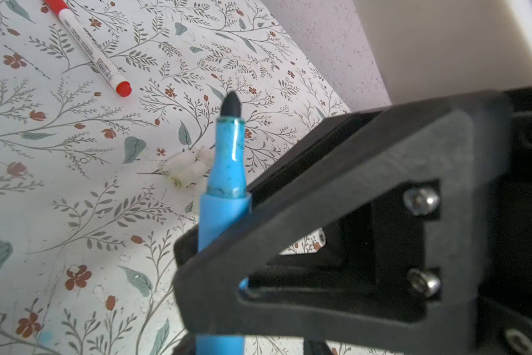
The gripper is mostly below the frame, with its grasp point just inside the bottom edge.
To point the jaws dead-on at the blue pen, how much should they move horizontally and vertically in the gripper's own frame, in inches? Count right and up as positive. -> (-0.3, 2.1)
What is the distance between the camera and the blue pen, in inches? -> 2.8
